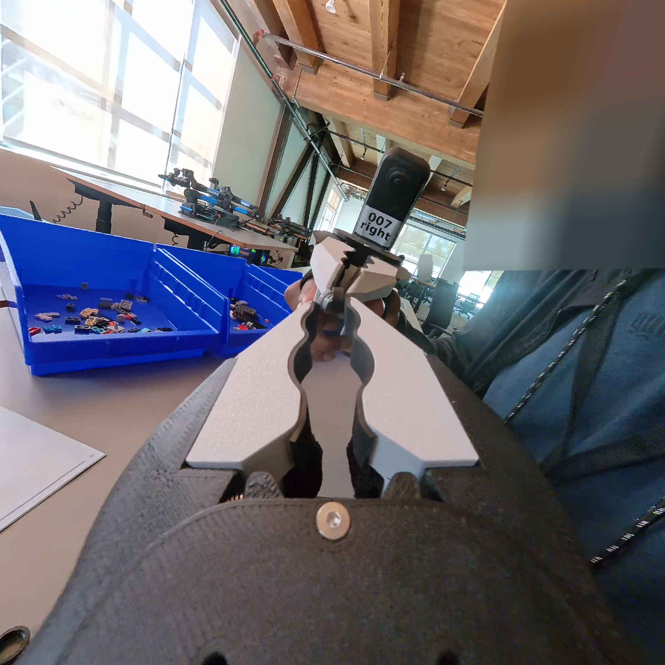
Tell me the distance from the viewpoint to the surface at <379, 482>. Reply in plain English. From the lens, the surface at <379, 482> is about 29.2 centimetres away.
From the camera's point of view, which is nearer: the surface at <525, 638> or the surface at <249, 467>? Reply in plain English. Looking at the surface at <525, 638> and the surface at <249, 467>, what sits nearer the lens is the surface at <525, 638>.
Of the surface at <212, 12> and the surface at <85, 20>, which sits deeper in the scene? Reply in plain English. When the surface at <212, 12> and the surface at <85, 20> are compared by camera distance, the farther is the surface at <212, 12>.
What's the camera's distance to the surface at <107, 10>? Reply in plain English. The surface at <107, 10> is at a depth of 222.0 centimetres.
